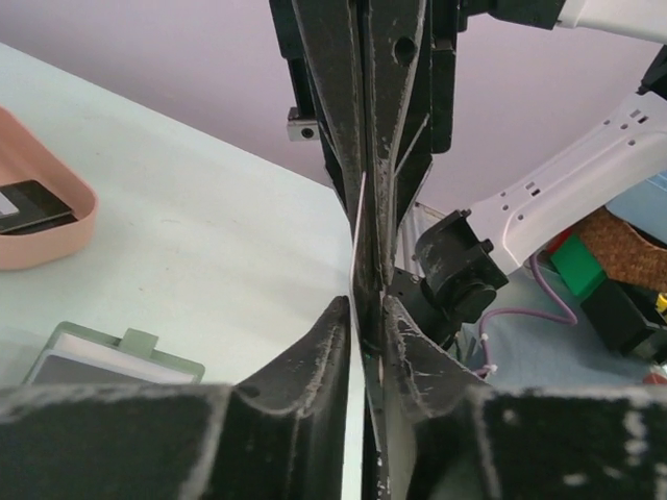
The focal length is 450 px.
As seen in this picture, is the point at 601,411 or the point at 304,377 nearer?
the point at 601,411

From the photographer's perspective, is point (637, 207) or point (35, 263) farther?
point (637, 207)

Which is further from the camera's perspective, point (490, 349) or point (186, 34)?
point (186, 34)

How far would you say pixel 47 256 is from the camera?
1.244 ft

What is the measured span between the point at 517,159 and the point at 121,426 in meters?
0.756

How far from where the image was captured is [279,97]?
2.208 ft

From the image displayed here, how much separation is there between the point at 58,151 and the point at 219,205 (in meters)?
0.170

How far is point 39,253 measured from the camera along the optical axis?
1.216 ft

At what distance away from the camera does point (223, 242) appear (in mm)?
497

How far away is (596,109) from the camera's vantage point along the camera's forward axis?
0.640m

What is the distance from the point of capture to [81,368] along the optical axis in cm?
30.6

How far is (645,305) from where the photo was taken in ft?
2.287

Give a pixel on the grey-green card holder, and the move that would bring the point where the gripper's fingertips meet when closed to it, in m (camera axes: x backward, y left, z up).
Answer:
(114, 359), offset (-0.164, 0.158, -0.056)

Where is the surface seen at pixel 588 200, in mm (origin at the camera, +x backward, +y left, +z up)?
(-379, -226, 44)

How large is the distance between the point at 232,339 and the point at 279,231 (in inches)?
6.95

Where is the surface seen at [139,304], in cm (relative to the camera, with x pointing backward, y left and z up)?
(-39.7, 16.5, -4.7)

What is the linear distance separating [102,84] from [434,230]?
54.1 centimetres

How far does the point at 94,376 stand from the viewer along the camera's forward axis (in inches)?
12.06
